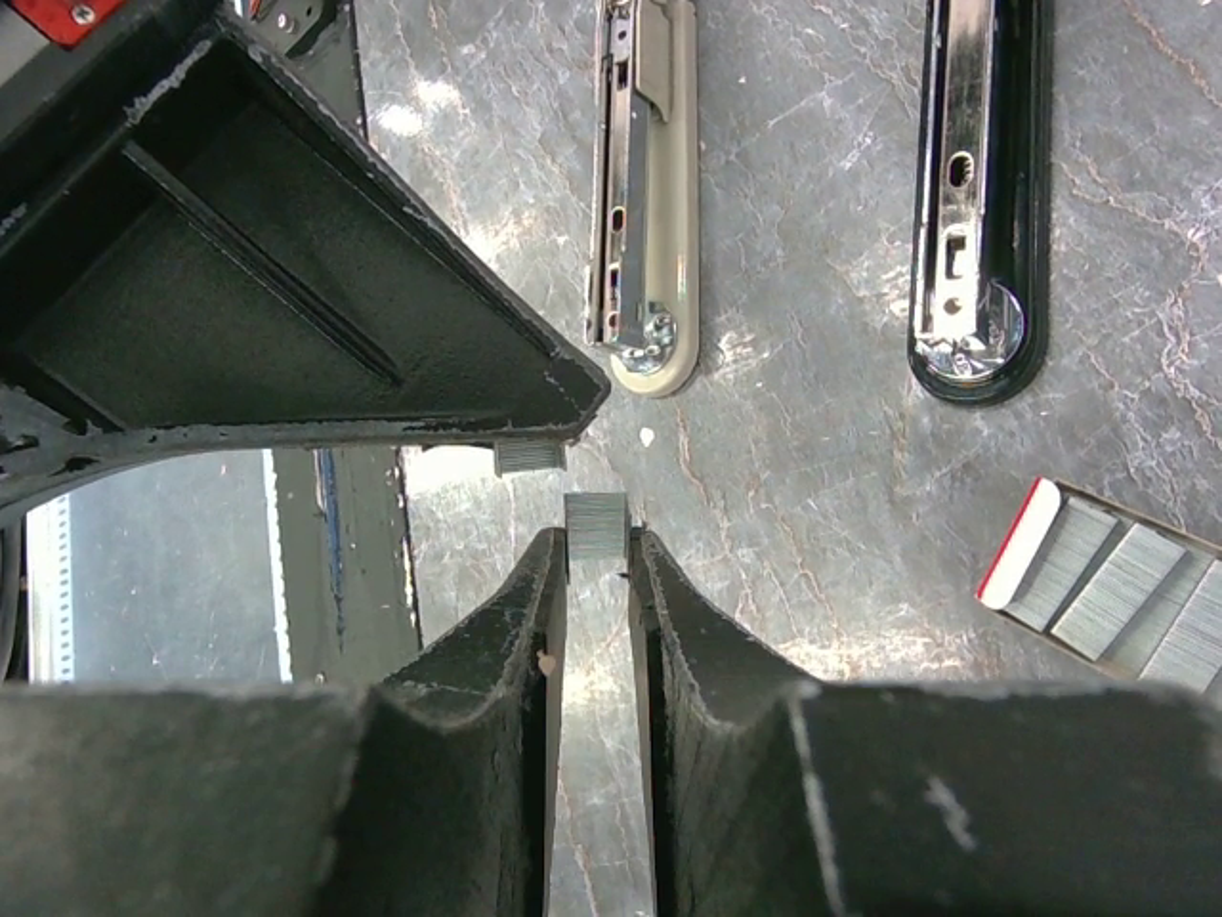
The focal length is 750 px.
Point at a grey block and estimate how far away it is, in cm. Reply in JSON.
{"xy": [1142, 558], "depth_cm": 18.6}
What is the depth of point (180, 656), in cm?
51.7
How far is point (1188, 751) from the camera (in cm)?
3.3
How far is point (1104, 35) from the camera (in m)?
0.204
